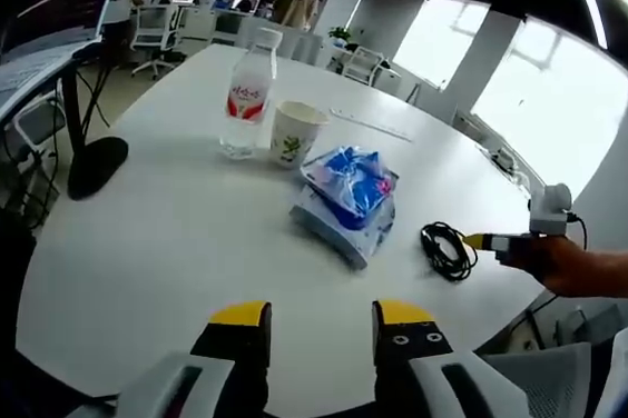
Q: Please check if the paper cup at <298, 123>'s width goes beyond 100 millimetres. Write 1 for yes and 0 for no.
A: 0
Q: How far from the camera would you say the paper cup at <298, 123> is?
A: roughly 27.8 centimetres
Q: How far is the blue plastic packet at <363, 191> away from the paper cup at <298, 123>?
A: roughly 13.1 centimetres
